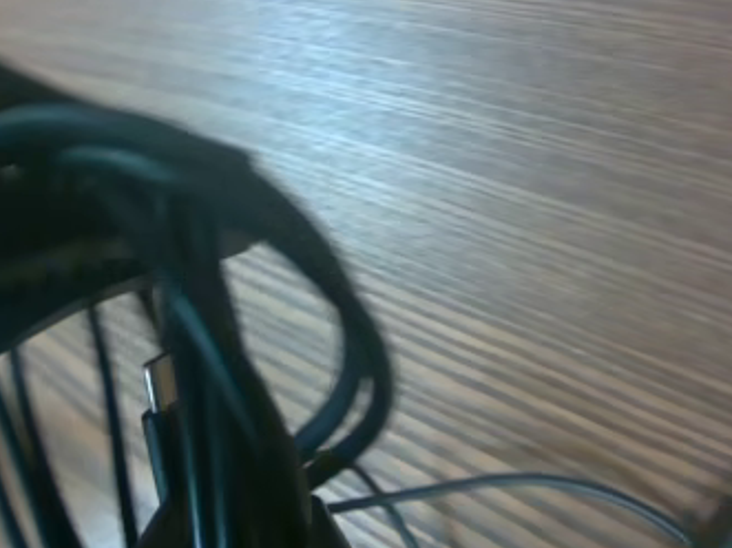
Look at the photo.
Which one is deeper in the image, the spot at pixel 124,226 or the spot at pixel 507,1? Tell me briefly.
The farther one is the spot at pixel 507,1.
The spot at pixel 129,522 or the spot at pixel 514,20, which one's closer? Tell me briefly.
I'd say the spot at pixel 514,20.
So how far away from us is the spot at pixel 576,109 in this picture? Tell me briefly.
247 millimeters.
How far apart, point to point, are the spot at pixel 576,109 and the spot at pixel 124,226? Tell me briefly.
Looks like 187 millimeters.
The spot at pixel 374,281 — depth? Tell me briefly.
Estimated at 272 millimeters.
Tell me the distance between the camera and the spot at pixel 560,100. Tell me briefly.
The depth is 250 millimeters.
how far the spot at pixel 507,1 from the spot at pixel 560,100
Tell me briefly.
The distance is about 42 millimeters.
